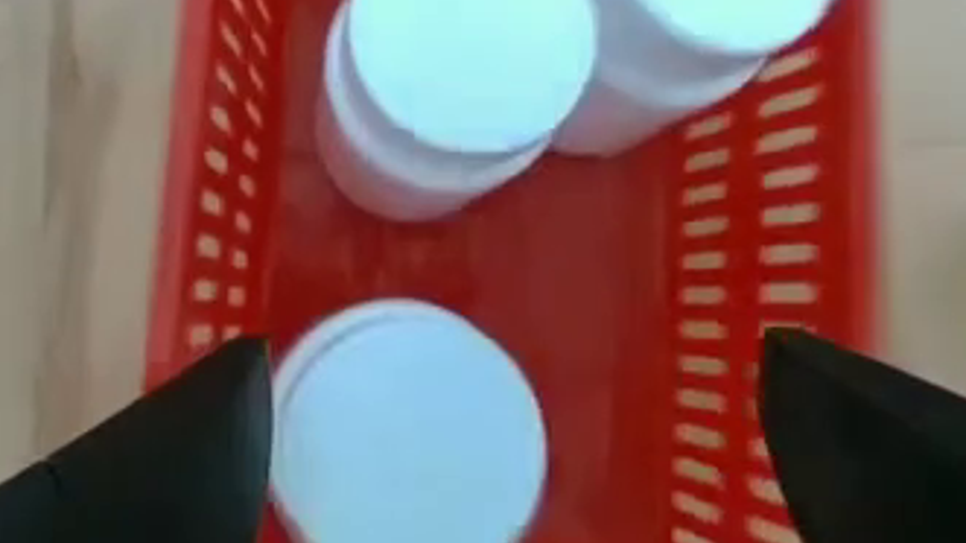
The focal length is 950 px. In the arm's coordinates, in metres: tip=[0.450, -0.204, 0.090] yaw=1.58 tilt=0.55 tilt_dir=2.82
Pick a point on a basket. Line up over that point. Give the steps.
Basket: at (626, 264)
Spot straight below the gripper: (472, 361)
Offset right in the image ≈ 0.051 m
Offset up in the image ≈ 0.021 m
Image right, in the arm's axes = (cos(yaw), sin(yaw)) = (cos(1.58), sin(1.58)) = (-0.009, 1.000)
Image up, in the arm's axes = (-sin(yaw), cos(yaw)) = (-1.000, -0.009)
Move = offset right × image right + offset up × image up = 0.051 × (-0.009, 1.000) + 0.021 × (-1.000, -0.009) = (-0.021, 0.051) m
Goal = tip + move = (0.450, -0.204) + (-0.021, 0.051) = (0.429, -0.153) m
Distance to move = √((-0.021)² + 0.051²) = 0.055 m
Lined up before the move (within 0.02 m)? 0.055 ≥ 0.02, so no
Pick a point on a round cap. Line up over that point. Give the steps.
Round cap: at (468, 1)
Spot straight below the gripper: (472, 361)
Offset right in the image ≈ -0.001 m
Offset up in the image ≈ 0.049 m
Image right, in the arm's axes = (cos(yaw), sin(yaw)) = (cos(1.58), sin(1.58)) = (-0.009, 1.000)
Image up, in the arm's axes = (-sin(yaw), cos(yaw)) = (-1.000, -0.009)
Move = offset right × image right + offset up × image up = -0.001 × (-0.009, 1.000) + 0.049 × (-1.000, -0.009) = (-0.049, -0.001) m
Goal = tip + move = (0.450, -0.204) + (-0.049, -0.001) = (0.401, -0.205) m
Distance to move = √((-0.049)² + (-0.001)²) = 0.049 m
Lined up before the move (within 0.02 m)? 0.049 ≥ 0.02, so no
